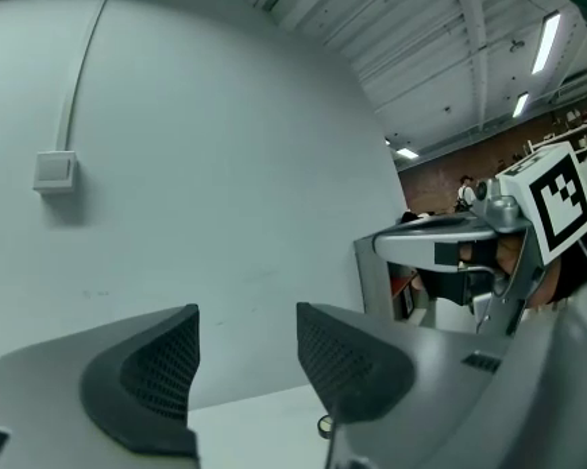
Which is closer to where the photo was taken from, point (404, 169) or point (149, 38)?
Point (149, 38)

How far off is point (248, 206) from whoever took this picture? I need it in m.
0.579m

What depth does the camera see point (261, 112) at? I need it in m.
0.671m

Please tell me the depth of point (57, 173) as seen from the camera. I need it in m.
0.216m

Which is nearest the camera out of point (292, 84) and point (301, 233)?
Point (301, 233)

